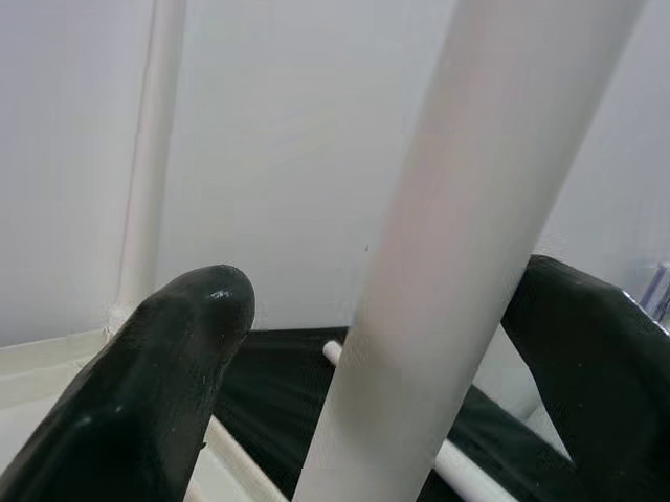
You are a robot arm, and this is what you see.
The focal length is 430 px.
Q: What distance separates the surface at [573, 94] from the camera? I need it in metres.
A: around 0.073 m
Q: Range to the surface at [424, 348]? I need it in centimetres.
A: around 8.4 cm
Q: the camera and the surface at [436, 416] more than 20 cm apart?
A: nope
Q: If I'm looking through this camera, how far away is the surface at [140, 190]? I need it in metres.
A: around 0.424 m
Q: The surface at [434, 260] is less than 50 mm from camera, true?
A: nope
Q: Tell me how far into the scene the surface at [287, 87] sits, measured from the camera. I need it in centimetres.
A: around 50.8 cm
